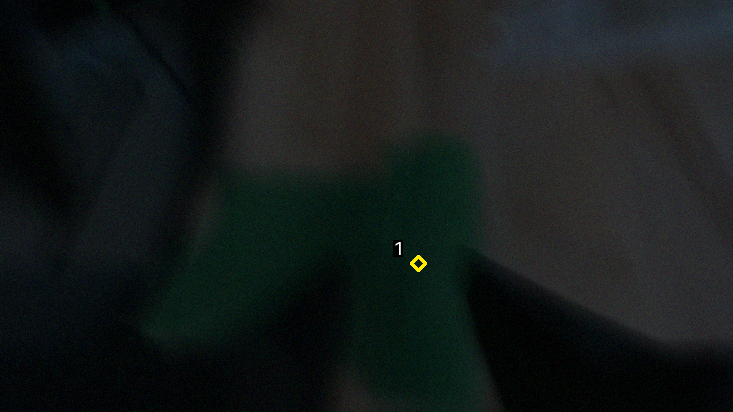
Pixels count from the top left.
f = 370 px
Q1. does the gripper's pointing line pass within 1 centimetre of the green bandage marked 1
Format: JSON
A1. {"estimate": false}

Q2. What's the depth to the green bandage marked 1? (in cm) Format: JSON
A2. {"estimate_cm": 16.3}

